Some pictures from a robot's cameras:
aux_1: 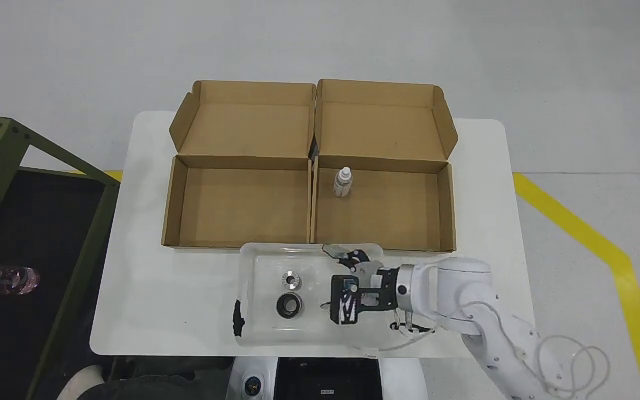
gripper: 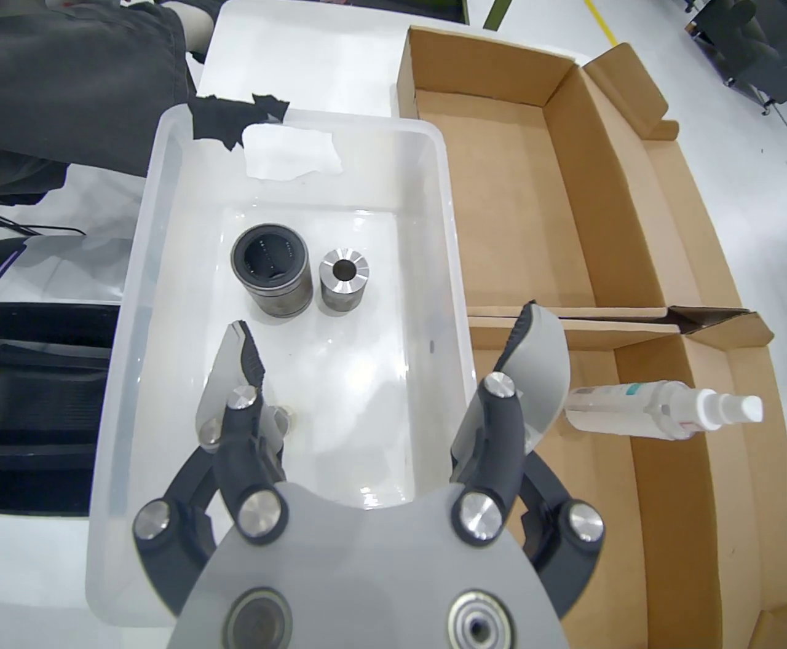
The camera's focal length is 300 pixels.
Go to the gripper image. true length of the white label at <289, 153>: 7 cm
